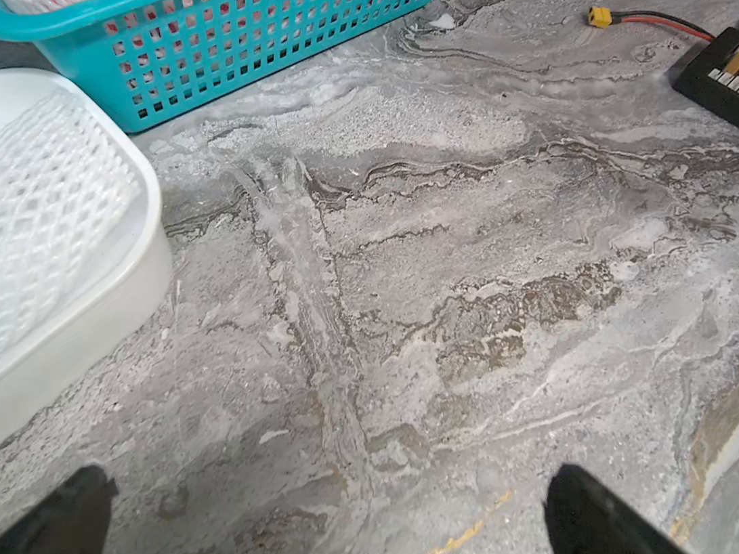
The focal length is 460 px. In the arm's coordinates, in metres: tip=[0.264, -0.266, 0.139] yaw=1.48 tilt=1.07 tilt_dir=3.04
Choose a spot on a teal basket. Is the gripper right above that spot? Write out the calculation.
Teal basket: pixel (177, 38)
Spot straight below the gripper: (329, 535)
Error right in the image ≈ -0.088 m
Error up in the image ≈ 0.226 m
Image right, in the arm's axes = (cos(yaw), sin(yaw)) = (cos(1.48), sin(1.48)) = (0.091, 0.996)
Image up, in the arm's axes = (-sin(yaw), cos(yaw)) = (-0.996, 0.091)
Move = error right × image right + error up × image up = -0.088 × (0.091, 0.996) + 0.226 × (-0.996, 0.091) = (-0.233, -0.067) m
New position = tip + move = (0.264, -0.266) + (-0.233, -0.067) = (0.031, -0.333) m
Length of the move = √((-0.233)² + (-0.067)²) = 0.242 m
Lined up (within 0.02 m)? 0.242 ≥ 0.02, so no
